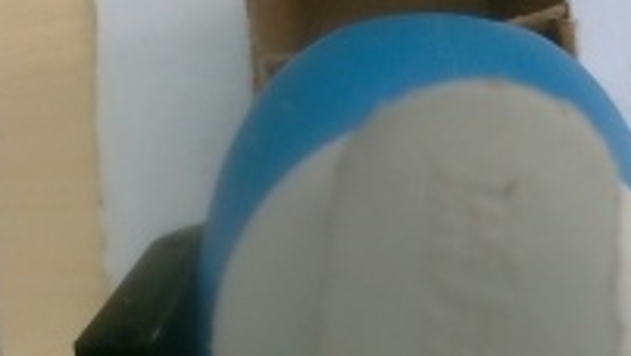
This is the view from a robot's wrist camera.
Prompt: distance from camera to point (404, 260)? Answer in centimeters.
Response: 6.3 cm or so.

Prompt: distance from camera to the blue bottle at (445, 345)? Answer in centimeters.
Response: 6.2 cm or so.

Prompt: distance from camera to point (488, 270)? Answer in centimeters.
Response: 6.2 cm or so.

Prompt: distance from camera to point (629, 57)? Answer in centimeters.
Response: 36.5 cm or so.

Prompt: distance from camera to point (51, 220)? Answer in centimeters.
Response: 42.1 cm or so.

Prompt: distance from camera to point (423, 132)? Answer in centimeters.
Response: 6.7 cm or so.

